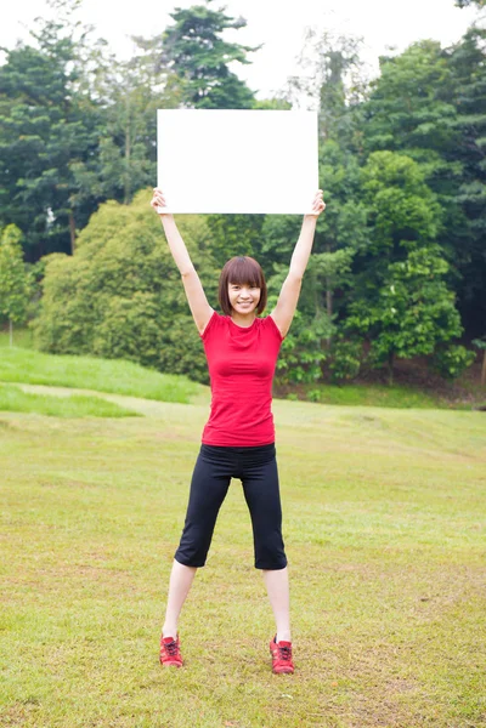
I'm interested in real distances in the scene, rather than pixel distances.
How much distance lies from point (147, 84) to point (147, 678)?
127 feet

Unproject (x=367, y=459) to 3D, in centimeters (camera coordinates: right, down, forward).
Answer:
(181, 139, 1343)

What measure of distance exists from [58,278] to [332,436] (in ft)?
63.8

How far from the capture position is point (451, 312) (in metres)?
33.9

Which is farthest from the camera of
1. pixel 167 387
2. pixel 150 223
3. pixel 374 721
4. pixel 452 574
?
pixel 150 223

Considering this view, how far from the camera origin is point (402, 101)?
3703cm

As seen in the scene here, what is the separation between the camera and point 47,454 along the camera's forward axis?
12.0 metres

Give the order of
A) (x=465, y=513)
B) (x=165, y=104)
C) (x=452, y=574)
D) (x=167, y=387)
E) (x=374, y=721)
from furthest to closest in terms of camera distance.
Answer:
(x=165, y=104) → (x=167, y=387) → (x=465, y=513) → (x=452, y=574) → (x=374, y=721)

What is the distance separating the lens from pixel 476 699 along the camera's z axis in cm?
381

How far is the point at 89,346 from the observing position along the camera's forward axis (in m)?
32.6

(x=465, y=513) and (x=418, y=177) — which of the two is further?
(x=418, y=177)

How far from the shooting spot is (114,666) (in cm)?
400

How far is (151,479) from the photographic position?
1062cm

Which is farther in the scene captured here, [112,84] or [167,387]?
[112,84]

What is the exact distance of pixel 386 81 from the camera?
37000 mm

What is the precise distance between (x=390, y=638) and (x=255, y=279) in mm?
1985

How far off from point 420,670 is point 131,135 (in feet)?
126

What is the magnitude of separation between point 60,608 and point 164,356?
2709cm

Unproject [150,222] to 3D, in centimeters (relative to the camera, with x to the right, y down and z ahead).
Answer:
(-330, -503, 3284)

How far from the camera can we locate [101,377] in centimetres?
2473

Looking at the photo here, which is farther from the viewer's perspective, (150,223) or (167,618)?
(150,223)

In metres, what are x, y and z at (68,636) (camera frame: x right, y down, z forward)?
(-0.83, 1.30, 4.40)

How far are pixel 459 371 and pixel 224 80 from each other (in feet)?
53.7
